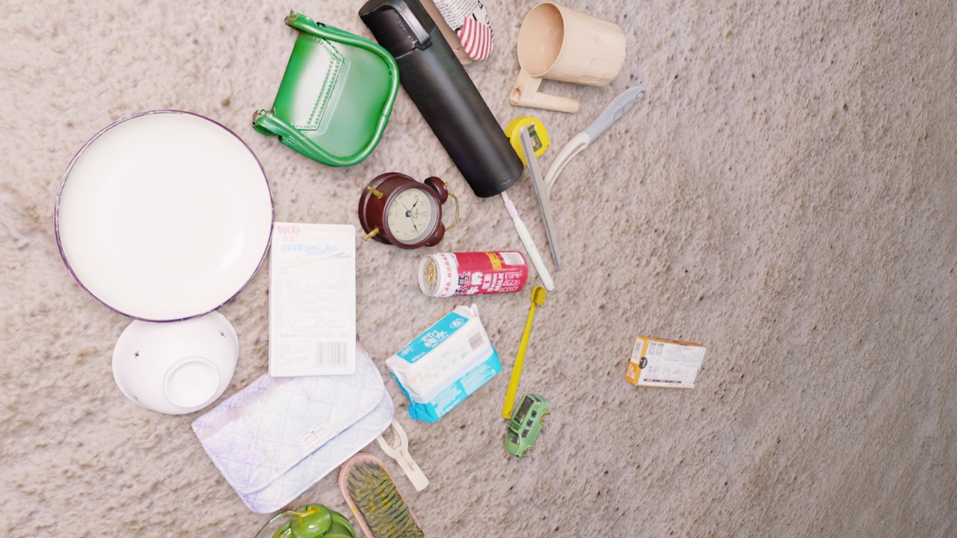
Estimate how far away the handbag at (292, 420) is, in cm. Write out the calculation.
Endpoints: (222, 475), (378, 368)
Actual size ≈ 20.4 cm
Size in pixels = √((378 - 222)² + (475 - 368)²) = 189 px
Focal length ≈ 690 px
Depth = focal length · actual size / size in pixels = 690 · 20.4 / 189 = 74.5 cm
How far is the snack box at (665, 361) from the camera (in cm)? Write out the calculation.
Endpoints: (629, 358), (700, 367)
Actual size ≈ 11.6 cm
Size in pixels = √((700 - 629)² + (367 - 358)²) = 72 px
Depth = focal length · actual size / size in pixels = 690 · 11.6 / 72 = 111.2 cm
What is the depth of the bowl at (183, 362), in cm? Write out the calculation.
Endpoints: (111, 361), (237, 361)
Actual size ≈ 12.1 cm
Size in pixels = 237 - 111 = 126 px
Depth = focal length · actual size / size in pixels = 690 · 12.1 / 126 = 66.3 cm
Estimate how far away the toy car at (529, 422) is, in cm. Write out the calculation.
Endpoints: (539, 395), (512, 455)
Actual size ≈ 9.1 cm
Size in pixels = √((539 - 512)² + (455 - 395)²) = 66 px
Depth = focal length · actual size / size in pixels = 690 · 9.1 / 66 = 95.1 cm
